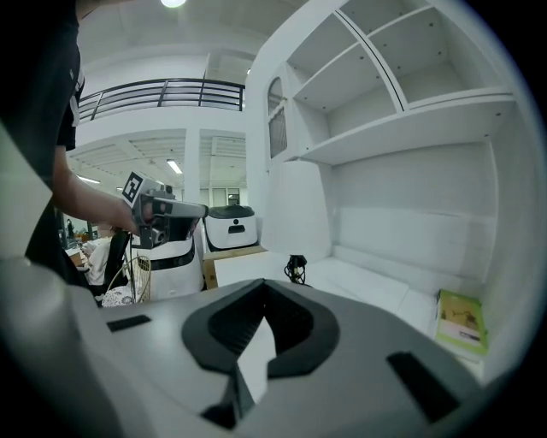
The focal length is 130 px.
Taking depth into account, what's the distance between the spot at (316,189) and the spot at (299,150) (inches)?
About 14.1 inches.
Check whether the spot at (309,121) lies at a greater depth than the spot at (169,161). Write 1 for yes and 0 for no.
0
Let me know the depth of the spot at (299,150). (in inches)
Roughly 20.1 inches from the viewpoint.
Along the viewing direction, how far away is the spot at (321,245) (inches)?
Estimated at 9.3 inches.
From the camera, how far is the spot at (369,221) (inches)?
It's roughly 19.5 inches from the lens.
the spot at (204,155) further from lens than the spot at (316,189)
Write 1 for yes and 0 for no.
1
